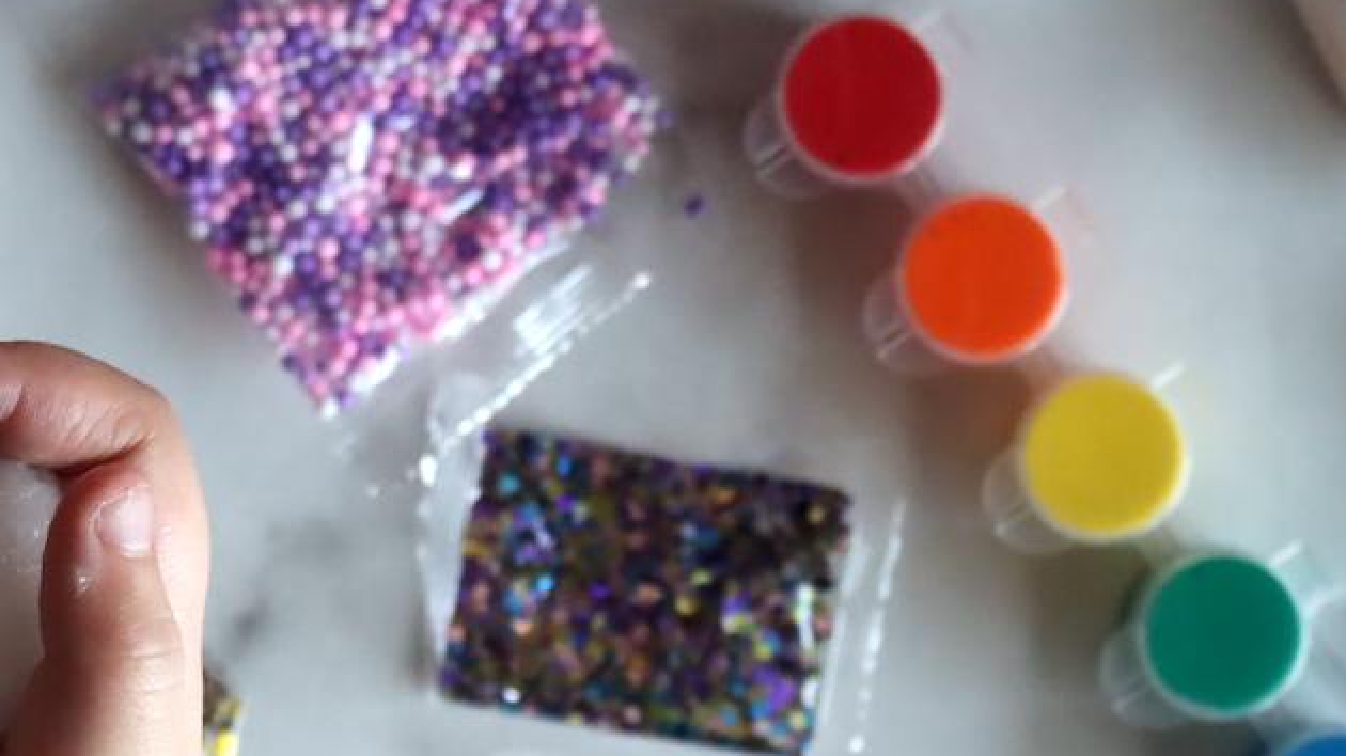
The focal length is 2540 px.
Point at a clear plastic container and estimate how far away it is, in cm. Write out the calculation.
Pixel: (1090, 466)
Edge pixels: (992, 528), (1176, 413)
Size in pixels = sqrt((1176 - 992)^2 + (528 - 413)^2) = 217 px
Real size ≈ 3.1 cm
Depth = focal length * real size / size in pixels = 2540 * 3.1 / 217 = 36.3 cm
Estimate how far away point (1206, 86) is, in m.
0.378
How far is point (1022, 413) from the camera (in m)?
0.380
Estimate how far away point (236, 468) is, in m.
0.381
